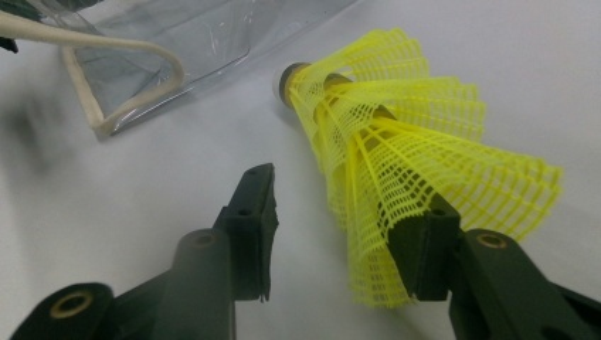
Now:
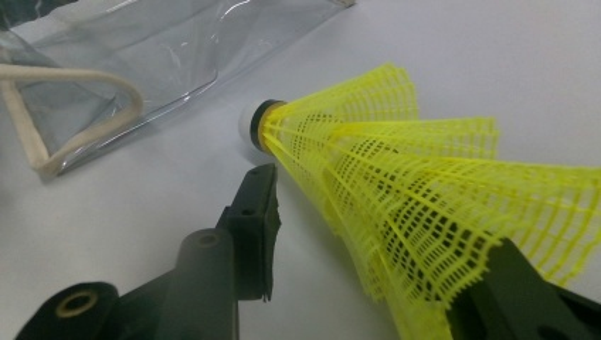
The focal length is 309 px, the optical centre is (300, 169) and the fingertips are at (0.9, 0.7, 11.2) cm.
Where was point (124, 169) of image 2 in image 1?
[166, 130]
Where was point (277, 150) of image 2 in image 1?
[298, 107]
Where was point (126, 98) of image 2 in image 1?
[170, 70]
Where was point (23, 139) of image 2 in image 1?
[84, 104]
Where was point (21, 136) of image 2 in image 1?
[83, 101]
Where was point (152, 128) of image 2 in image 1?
[190, 96]
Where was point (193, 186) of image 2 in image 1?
[225, 145]
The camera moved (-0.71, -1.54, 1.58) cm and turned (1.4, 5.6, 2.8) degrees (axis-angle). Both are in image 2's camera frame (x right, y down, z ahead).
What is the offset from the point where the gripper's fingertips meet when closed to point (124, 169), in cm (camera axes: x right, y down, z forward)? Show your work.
Match in image 1: (166, 130)
Lens distortion: small
Without the rotation = (166, 130) rotated by (-1.4, -5.6, -2.8) degrees = (127, 144)
Shift in y = 144 - 169 = -25 px
Pixels from centre = 144 - 169 = -25 px
Depth = (focal length × move down - pixels from centre × move ahead) / shift = (309 × (-1.54) - (-25) × 1.58) / (-25) = (-475.86 - (-39.5)) / (-25) = -436.36 / (-25) = 17.5 cm
Right of the camera = (x - centre x) × depth / focal length = (124 - 300) × 17.5 / 309 = -10.0 cm
Down from the camera = (y - centre y) × depth / focal length = (169 - 169) × 17.5 / 309 = 0.0 cm
From the fingertips = (right, down, depth) - fingertips = (-10.0, 0.0, 17.5) - (0.9, 0.7, 11.2) = (-10.9, -0.7, 6.3) cm
Between the fingers? no
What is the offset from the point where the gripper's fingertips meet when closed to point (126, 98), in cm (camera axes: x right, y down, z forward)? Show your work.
Match in image 1: (170, 70)
Lens distortion: small
Without the rotation = (170, 70) rotated by (-1.4, -5.6, -2.8) degrees = (129, 81)
Shift in y = 81 - 98 = -17 px
Pixels from centre = 81 - 169 = -88 px
Depth = (focal length × move down - pixels from centre × move ahead) / shift = (309 × (-1.54) - (-88) × 1.58) / (-17) = (-475.86 - (-139.04)) / (-17) = -336.82 / (-17) = 19.8 cm
Right of the camera = (x - centre x) × depth / focal length = (126 - 300) × 19.8 / 309 = -11.1 cm
Down from the camera = (y - centre y) × depth / focal length = (98 - 169) × 19.8 / 309 = -4.5 cm
From the fingertips = (right, down, depth) - fingertips = (-11.1, -4.5, 19.8) - (0.9, 0.7, 11.2) = (-12.0, -5.2, 8.6) cm
Between the fingers? no
